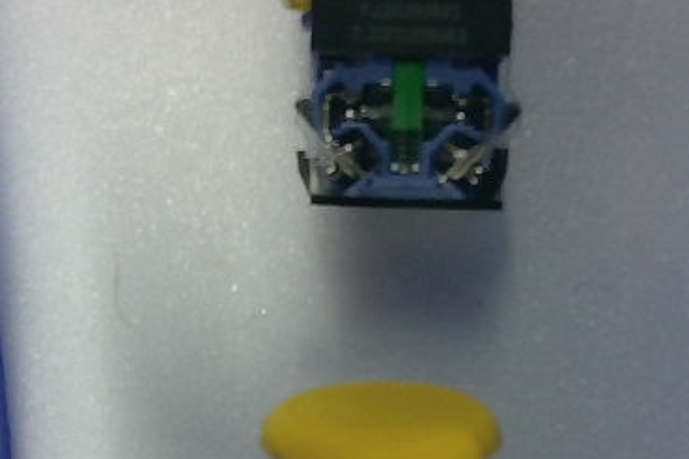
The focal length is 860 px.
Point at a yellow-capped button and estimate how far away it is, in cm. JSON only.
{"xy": [363, 430], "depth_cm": 15.0}
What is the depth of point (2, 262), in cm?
18.9
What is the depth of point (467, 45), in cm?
14.7
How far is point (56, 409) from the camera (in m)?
0.19
